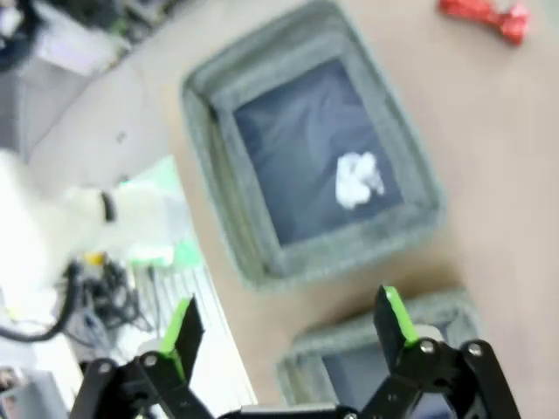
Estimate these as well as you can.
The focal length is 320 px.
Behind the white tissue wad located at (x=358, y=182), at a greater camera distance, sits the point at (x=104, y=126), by 152.0 cm.
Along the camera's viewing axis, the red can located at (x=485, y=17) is 26.6 cm out.
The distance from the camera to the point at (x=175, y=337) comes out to 11.4 cm.
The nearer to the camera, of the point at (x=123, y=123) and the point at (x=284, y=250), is the point at (x=284, y=250).
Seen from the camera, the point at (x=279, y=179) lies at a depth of 39.7 cm.
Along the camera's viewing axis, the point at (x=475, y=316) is 23.8 cm out.
